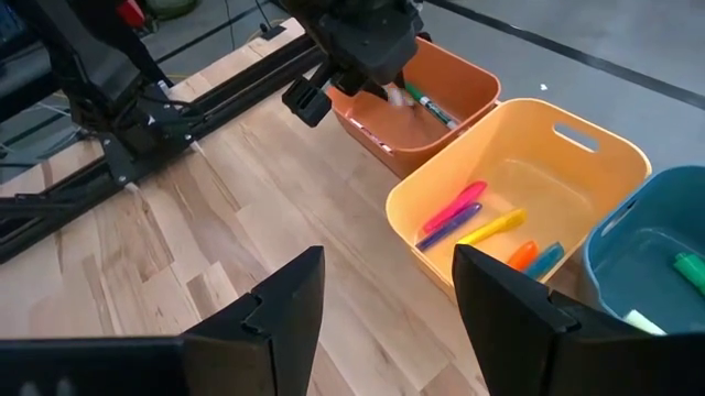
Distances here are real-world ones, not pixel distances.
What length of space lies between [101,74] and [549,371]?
52.8 centimetres

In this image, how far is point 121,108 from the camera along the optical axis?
457mm

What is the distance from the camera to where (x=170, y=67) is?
2430mm

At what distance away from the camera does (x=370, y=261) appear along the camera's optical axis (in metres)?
0.381

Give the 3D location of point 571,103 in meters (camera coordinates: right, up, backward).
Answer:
(0.934, 0.412, -1.554)

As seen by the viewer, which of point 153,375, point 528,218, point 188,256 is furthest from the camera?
point 188,256

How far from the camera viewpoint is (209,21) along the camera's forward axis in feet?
8.854

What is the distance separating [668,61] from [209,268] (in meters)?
2.062

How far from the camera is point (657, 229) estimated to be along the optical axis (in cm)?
33.1

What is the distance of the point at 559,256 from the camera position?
0.332m

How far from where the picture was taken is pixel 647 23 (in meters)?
1.753

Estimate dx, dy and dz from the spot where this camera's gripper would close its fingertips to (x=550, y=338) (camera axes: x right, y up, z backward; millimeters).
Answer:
(22, -5, 49)

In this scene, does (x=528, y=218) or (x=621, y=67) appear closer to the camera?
(x=528, y=218)

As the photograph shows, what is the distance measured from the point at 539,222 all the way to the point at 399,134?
0.202m

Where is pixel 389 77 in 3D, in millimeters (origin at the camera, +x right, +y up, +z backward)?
(26, 100, -296)

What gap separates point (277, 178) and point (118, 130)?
22.4cm

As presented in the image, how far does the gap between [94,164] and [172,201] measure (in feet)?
0.551

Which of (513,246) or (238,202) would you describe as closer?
(513,246)

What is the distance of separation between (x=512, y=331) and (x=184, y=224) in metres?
0.466

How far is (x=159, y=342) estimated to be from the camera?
0.036 metres

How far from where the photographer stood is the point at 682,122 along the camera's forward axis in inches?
54.22

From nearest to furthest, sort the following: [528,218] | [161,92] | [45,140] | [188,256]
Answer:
[528,218], [188,256], [161,92], [45,140]

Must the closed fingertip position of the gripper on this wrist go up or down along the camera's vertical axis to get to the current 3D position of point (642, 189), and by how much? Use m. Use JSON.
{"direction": "up", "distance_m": 0.025}

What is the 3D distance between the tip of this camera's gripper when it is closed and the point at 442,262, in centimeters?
26.5

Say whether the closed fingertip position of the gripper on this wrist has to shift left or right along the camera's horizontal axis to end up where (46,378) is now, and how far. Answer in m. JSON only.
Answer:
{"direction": "left", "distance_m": 0.042}

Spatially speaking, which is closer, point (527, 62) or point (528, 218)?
point (528, 218)

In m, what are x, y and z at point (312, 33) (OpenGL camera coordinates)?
(-0.039, 0.141, -0.305)
